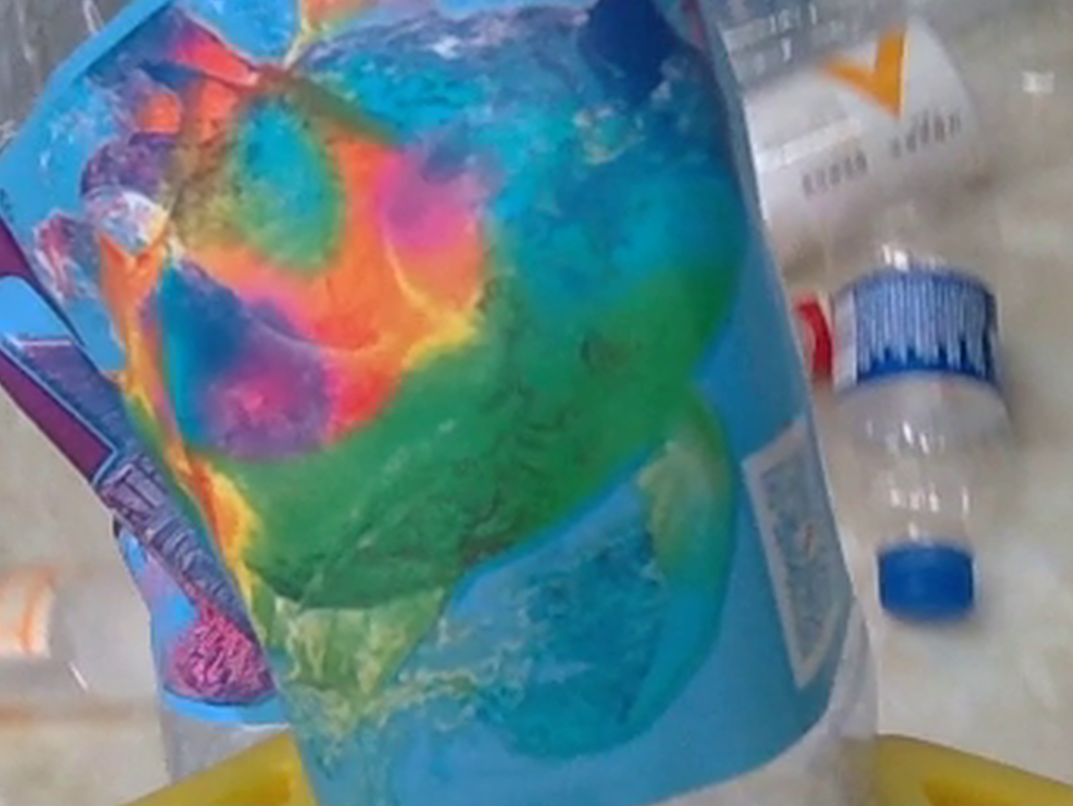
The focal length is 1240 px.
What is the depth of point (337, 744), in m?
0.065
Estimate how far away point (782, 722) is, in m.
0.066
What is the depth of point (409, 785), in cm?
6.4
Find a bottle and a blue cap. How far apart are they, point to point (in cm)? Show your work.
Bottle: at (923, 415), depth ≈ 40.5 cm
Blue cap: at (923, 578), depth ≈ 39.2 cm
Offset in the image plane ≈ 5.1 cm
Depth offset = 40.5 − 39.2 = 1.3 cm
Distance = √(offset in the image plane² + depth offset²) = √(5.1² + 1.3²) = 5.3 cm
